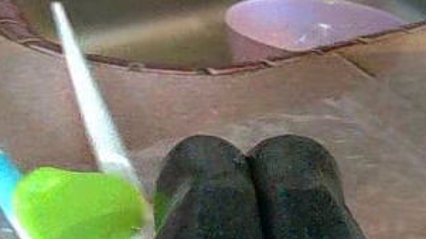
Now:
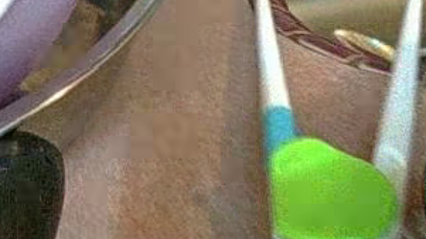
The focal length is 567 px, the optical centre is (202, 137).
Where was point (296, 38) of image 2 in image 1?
[26, 43]
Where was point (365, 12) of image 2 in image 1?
[140, 44]
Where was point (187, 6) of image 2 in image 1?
out of view
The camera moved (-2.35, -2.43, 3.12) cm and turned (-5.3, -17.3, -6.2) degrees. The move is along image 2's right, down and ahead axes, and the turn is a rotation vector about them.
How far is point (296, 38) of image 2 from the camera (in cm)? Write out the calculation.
In image 1: (26, 43)
Lens distortion: small
Without the rotation = (26, 43) rotated by (5.3, 17.3, 6.2) degrees = (214, -16)
Shift in x = 214 - 296 = -82 px
Pixels from centre = 214 - 202 = 12 px
Depth = (focal length * move right - pixels from centre * move ahead) / shift = (567 * (-2.35) - 12 * 3.12) / (-82) = (-1332.45 - 37.44) / (-82) = -1369.89 / (-82) = 16.7 cm
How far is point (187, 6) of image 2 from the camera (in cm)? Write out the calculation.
In image 1: out of view, so can't triangulate
Estimated depth ~ 18.7 cm
